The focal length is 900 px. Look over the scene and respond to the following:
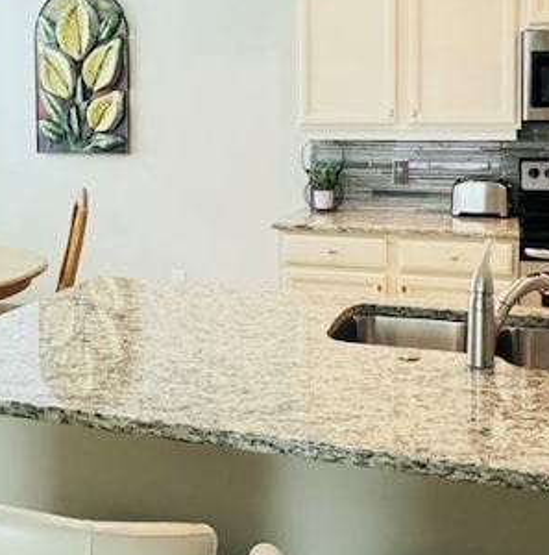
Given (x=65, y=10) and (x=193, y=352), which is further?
(x=65, y=10)

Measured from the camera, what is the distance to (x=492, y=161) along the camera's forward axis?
4.57m

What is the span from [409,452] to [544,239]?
2835mm

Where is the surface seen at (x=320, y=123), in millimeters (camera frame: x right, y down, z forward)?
(218, -740, 4319)

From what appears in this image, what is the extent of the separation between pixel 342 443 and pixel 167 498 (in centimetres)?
55

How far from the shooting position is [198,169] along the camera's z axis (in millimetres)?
5125

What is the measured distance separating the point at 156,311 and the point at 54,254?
137 inches

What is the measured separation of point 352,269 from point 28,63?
8.55 feet

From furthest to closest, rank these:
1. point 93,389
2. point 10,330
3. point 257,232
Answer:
point 257,232 → point 10,330 → point 93,389

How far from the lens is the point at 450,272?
3.94m

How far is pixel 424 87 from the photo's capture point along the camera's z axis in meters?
4.15

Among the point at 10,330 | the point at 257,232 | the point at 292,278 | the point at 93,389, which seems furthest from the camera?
the point at 257,232

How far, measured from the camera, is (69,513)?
1.86 m

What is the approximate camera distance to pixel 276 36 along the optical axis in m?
4.86

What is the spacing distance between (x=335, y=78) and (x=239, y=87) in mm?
859

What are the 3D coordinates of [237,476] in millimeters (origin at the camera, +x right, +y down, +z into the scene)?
(-73, 382, 1747)

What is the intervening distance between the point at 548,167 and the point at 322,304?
206 cm

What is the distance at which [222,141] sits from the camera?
5.04m

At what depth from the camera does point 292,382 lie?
5.52ft

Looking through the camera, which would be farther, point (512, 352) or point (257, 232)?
point (257, 232)

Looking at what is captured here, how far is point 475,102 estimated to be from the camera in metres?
4.10

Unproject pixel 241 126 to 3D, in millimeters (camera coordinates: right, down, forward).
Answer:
(-187, -839, 4991)

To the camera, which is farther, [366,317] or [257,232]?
[257,232]
